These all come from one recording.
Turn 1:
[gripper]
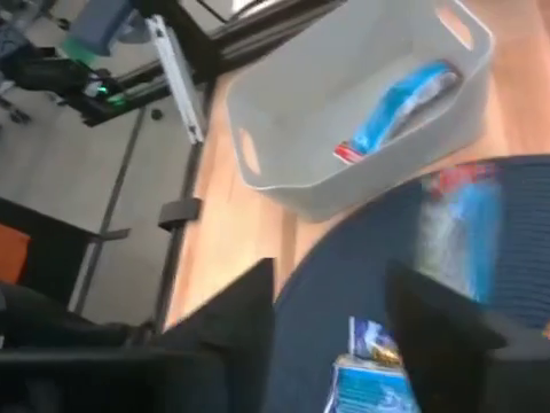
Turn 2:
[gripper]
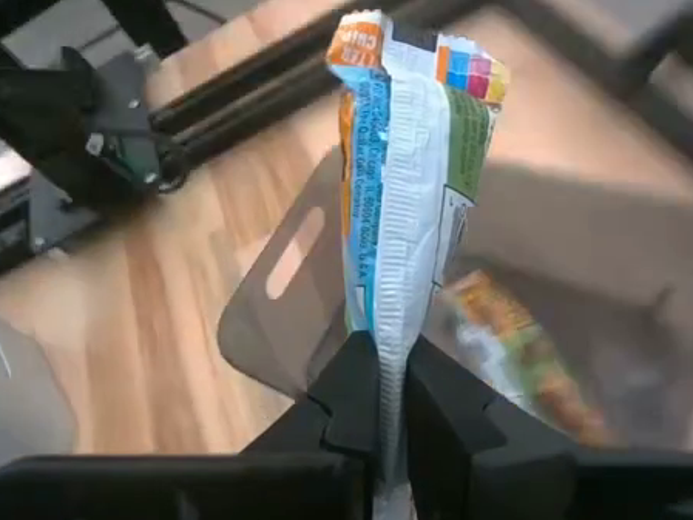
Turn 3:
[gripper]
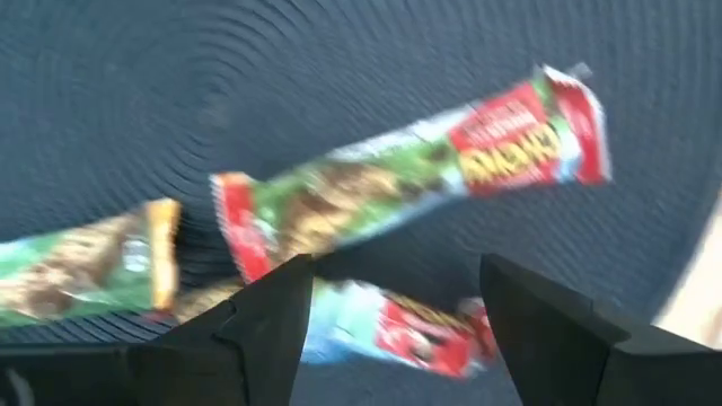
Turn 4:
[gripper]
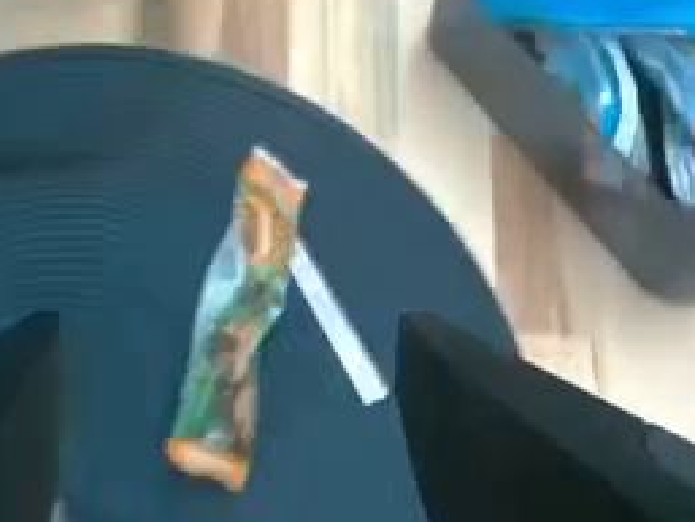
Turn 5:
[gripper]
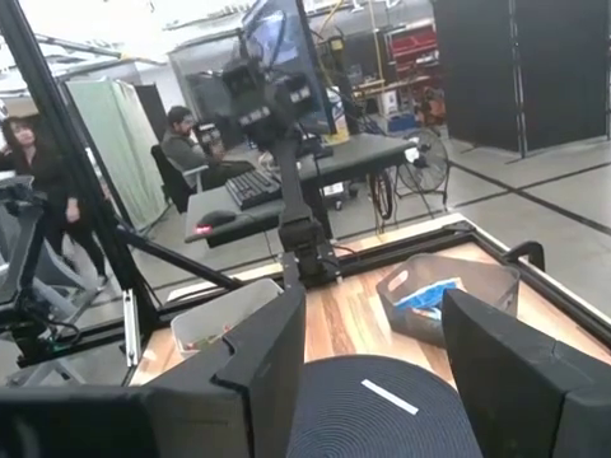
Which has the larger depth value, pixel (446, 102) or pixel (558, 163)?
Pixel (446, 102).

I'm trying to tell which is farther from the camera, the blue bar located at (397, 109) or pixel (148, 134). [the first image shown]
Pixel (148, 134).

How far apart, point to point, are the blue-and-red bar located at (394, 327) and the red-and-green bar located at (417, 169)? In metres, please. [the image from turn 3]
0.05 meters.

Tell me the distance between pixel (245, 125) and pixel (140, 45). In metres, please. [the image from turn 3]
0.05 meters.

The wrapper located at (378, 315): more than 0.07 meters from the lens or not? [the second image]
Yes.

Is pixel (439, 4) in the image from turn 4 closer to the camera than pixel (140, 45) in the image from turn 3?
No.

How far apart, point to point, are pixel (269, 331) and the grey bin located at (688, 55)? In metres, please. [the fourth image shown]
0.22 meters.

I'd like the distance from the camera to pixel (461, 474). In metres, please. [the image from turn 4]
0.09 meters.

